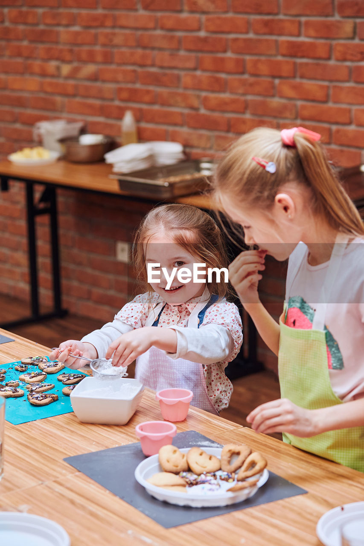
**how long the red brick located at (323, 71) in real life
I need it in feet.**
0.6 feet.

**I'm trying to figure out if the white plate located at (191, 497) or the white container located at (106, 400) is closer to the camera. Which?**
The white plate.

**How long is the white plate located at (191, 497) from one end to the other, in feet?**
0.7 feet.

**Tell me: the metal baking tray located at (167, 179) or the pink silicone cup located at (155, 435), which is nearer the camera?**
The pink silicone cup.

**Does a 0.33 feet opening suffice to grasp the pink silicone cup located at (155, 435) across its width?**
Yep.

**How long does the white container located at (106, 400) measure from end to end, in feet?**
0.5 feet.

